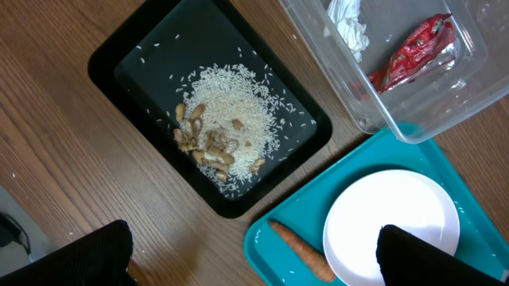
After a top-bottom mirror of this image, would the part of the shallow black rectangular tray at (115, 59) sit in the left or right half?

left

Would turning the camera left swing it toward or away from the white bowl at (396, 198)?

away from

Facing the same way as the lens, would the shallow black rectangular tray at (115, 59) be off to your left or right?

left

